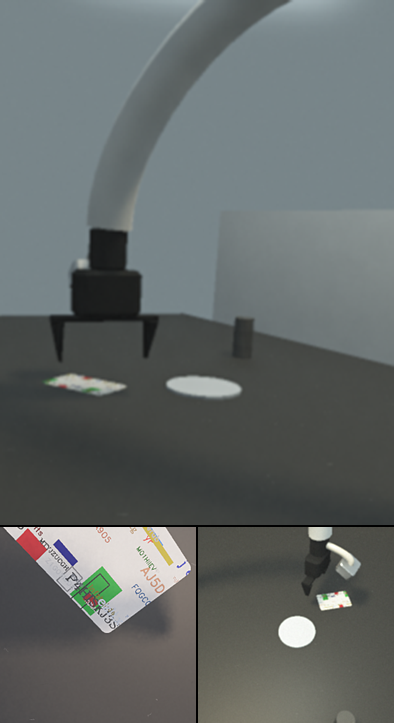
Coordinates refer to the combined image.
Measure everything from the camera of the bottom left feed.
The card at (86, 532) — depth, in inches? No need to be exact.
4 in
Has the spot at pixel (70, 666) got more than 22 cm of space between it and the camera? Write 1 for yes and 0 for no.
0
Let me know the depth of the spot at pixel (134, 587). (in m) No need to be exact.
0.12 m
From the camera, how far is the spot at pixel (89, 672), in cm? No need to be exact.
15 cm
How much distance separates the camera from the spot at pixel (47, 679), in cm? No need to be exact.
15 cm
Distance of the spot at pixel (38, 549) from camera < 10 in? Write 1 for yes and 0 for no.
1
